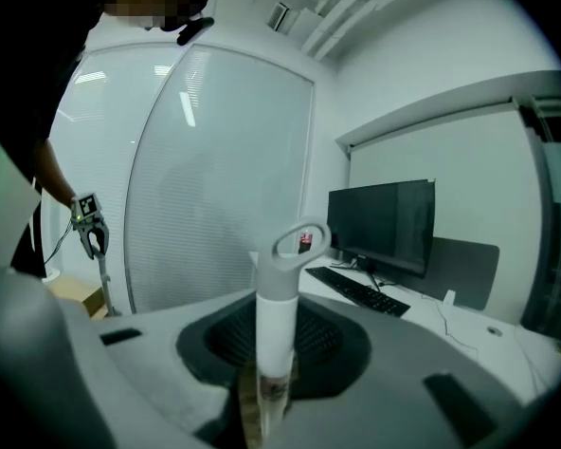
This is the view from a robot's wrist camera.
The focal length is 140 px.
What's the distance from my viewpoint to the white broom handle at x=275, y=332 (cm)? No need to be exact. 8cm
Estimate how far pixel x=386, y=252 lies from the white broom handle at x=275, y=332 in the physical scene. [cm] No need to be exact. 66cm
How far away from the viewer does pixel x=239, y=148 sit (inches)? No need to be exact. 33in
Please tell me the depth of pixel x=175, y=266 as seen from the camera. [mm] 757mm
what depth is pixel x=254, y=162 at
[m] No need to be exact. 0.90m
